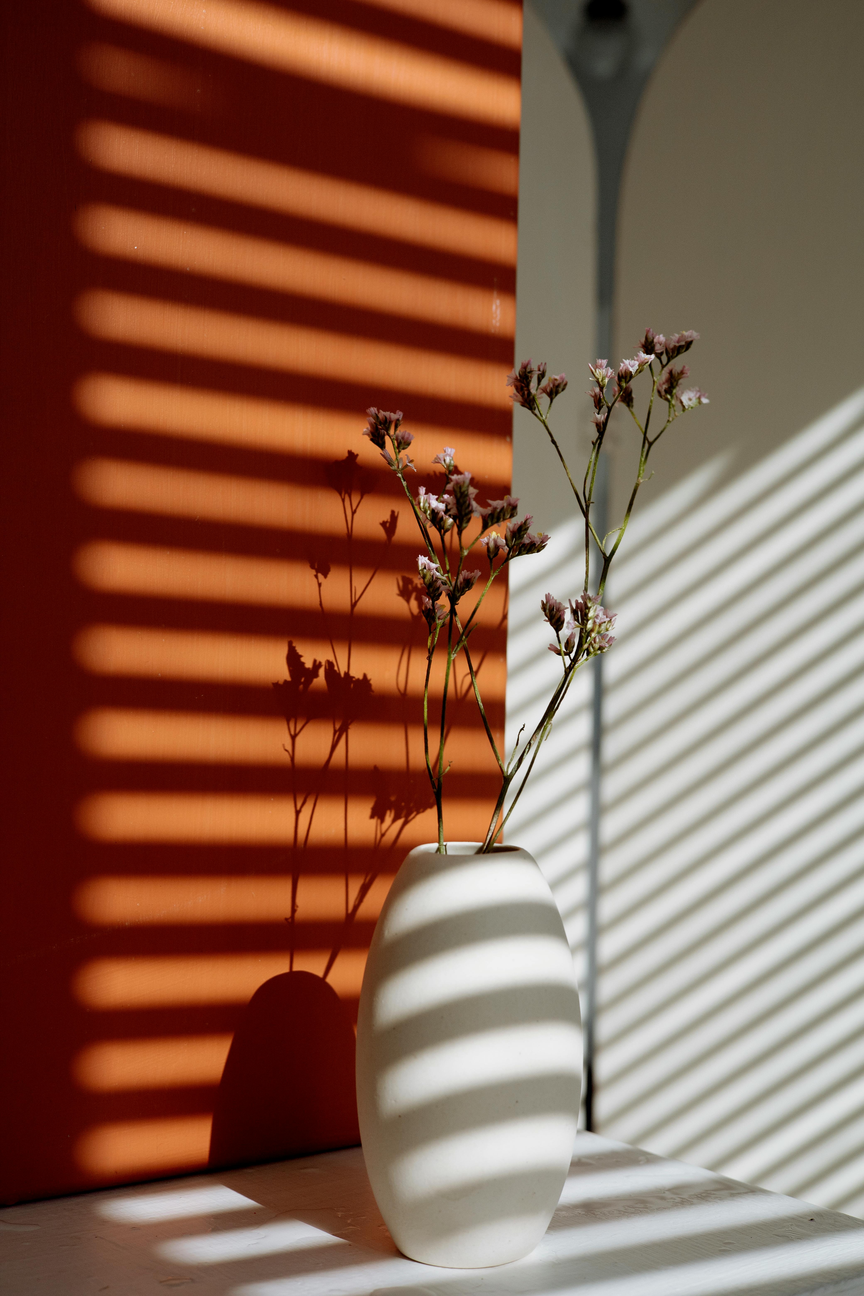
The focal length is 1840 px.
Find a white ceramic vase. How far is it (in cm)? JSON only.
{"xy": [469, 1056], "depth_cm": 83.9}
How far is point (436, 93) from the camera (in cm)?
104.4
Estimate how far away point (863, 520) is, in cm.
117.2
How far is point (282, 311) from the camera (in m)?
0.991
